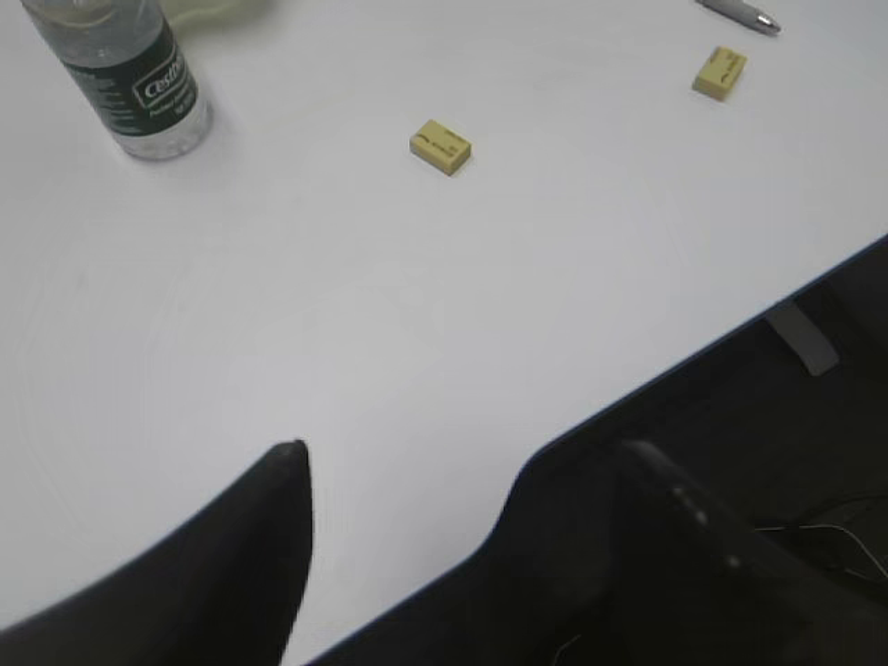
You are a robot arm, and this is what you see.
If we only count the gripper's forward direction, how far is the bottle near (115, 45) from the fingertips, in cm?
26.4 centimetres

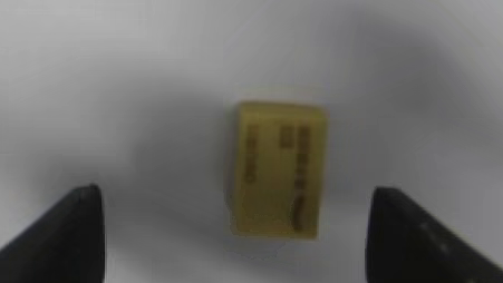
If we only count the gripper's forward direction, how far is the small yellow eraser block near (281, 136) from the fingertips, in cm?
2.1 centimetres

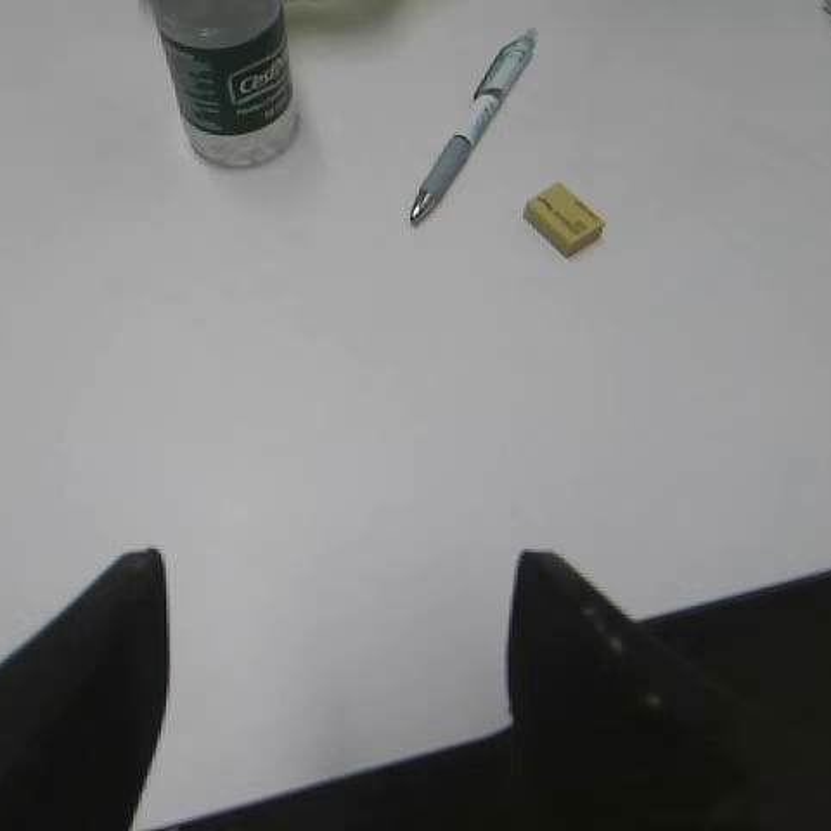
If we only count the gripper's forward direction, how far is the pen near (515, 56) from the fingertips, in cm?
39.1 centimetres

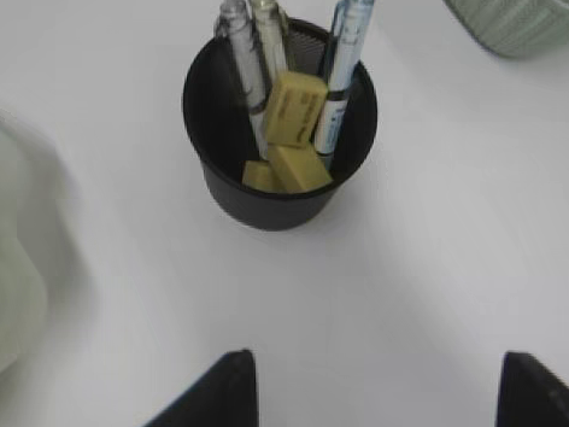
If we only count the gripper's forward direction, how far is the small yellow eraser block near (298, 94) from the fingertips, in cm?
16.5 centimetres

